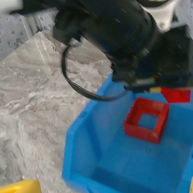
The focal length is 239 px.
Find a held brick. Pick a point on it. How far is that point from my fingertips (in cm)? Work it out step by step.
Where the fingertips would meet: pixel (115, 189), depth ≈ 9.3 cm
Held brick: pixel (177, 95), depth ≈ 30.5 cm
Ahead = object depth - fingertip depth = 30.5 - 9.3 = 21.2 cm
Right of the fingertips ≈ 8.3 cm
Down from the fingertips ≈ -3.9 cm
Total distance = √(ahead² + right² + down²) = √(21.2² + 8.3² + (-3.9)²) = 23.1 cm
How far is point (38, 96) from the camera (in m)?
0.500
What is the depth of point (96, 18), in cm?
18.2
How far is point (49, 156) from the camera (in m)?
0.396
